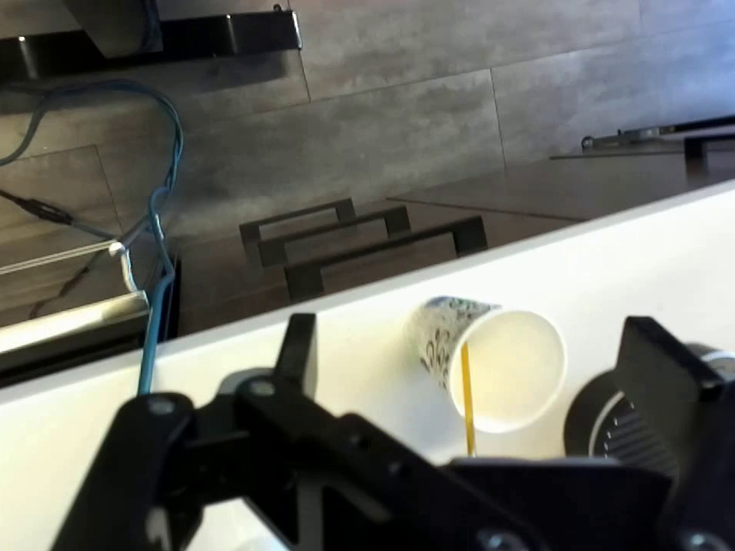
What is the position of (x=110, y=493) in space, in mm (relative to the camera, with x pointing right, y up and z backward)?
(-39, -33, -85)

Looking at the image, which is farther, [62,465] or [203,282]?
[203,282]

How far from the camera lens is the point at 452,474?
84 mm

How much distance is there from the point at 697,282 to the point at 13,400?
603mm

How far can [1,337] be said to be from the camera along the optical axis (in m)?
0.45

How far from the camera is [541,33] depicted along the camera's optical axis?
1.40m

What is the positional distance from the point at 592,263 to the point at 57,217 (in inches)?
39.85

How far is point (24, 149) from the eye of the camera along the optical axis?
1076mm

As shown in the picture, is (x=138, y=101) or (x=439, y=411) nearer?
(x=439, y=411)

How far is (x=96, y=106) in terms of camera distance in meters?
1.10

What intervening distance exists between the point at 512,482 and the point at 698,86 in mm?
1824

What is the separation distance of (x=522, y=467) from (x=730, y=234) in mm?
579

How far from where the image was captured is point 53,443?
0.40 meters

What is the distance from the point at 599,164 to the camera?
1.06 metres

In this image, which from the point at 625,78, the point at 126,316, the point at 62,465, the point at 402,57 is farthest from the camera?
the point at 625,78

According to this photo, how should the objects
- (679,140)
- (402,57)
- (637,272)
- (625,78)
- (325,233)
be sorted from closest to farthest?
(637,272)
(325,233)
(679,140)
(402,57)
(625,78)

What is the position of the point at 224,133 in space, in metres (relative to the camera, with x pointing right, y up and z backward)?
(-0.307, 0.305, -1.202)

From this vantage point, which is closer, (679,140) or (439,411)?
(439,411)

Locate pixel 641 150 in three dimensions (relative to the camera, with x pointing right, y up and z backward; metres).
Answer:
(0.568, 0.259, -1.170)

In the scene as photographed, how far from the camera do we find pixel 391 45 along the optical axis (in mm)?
1288

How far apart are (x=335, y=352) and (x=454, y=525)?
1.255 ft

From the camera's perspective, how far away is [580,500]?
8.7 centimetres

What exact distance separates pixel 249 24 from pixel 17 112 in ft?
1.54
